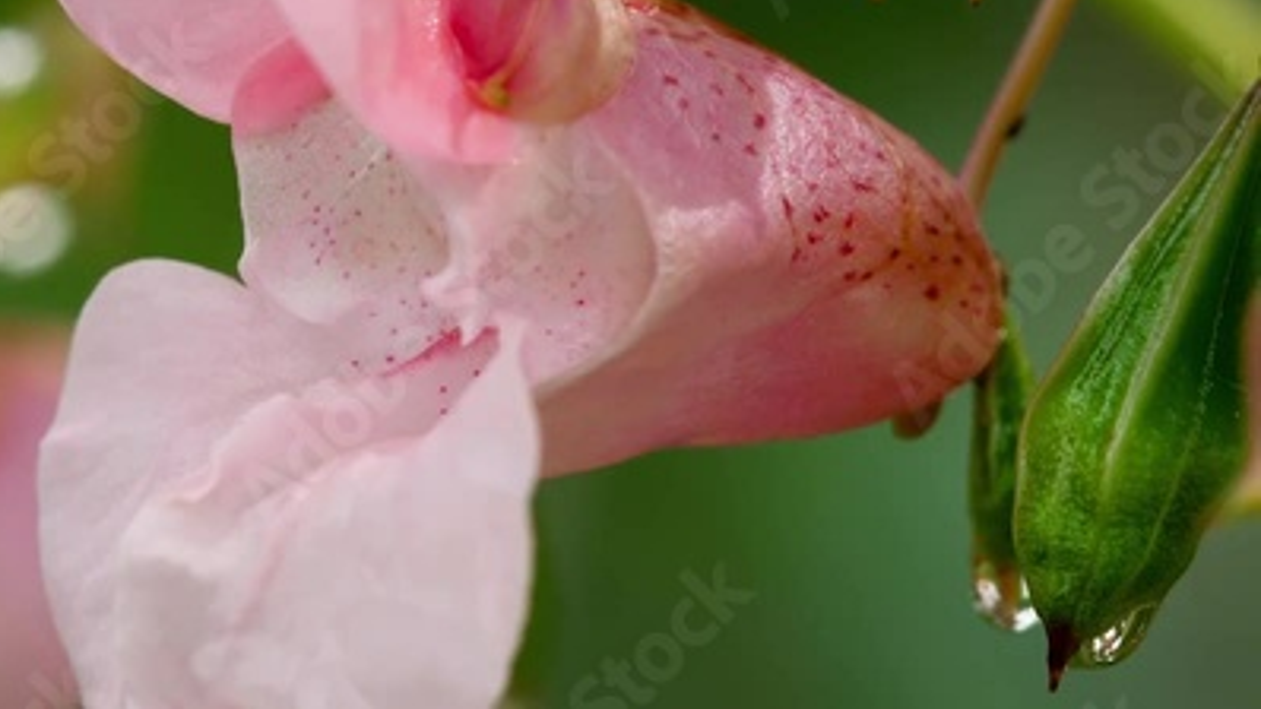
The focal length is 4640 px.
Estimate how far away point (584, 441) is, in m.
0.161
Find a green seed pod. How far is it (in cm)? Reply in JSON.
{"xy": [999, 485], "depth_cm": 16.9}
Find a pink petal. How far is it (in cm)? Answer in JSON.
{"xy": [283, 504], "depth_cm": 15.5}
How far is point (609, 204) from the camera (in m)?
0.160
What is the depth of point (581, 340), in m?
0.159
